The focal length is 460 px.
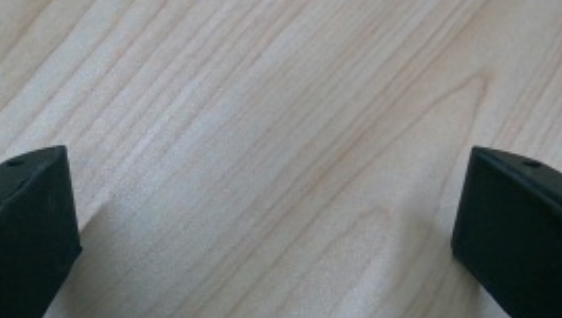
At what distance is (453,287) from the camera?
0.335 feet

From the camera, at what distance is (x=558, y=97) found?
0.416 ft

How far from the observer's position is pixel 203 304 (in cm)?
9.4

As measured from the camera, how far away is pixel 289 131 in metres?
0.114

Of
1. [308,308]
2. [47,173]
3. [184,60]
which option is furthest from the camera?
[184,60]

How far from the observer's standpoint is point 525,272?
0.247 feet

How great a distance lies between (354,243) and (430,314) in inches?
0.85

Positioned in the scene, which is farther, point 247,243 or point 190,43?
point 190,43

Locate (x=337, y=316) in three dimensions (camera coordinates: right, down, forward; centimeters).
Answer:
(1.2, 3.4, 9.6)

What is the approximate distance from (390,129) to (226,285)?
56 mm

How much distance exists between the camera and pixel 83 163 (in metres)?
0.104

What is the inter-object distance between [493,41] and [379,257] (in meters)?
0.071

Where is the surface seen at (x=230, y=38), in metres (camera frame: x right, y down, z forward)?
(-0.014, -0.032, 0.124)

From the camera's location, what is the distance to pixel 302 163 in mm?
110

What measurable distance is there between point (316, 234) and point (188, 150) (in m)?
0.036

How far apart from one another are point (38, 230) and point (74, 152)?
0.038 meters

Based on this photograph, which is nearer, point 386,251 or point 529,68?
point 386,251

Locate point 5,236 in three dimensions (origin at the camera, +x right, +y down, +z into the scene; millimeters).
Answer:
(-40, 11, 61)

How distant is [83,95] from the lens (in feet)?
0.366

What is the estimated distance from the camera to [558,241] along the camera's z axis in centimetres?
7.0

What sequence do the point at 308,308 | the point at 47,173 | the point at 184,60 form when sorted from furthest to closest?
the point at 184,60 → the point at 308,308 → the point at 47,173

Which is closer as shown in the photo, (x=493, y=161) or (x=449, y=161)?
(x=493, y=161)

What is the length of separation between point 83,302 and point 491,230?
82 mm
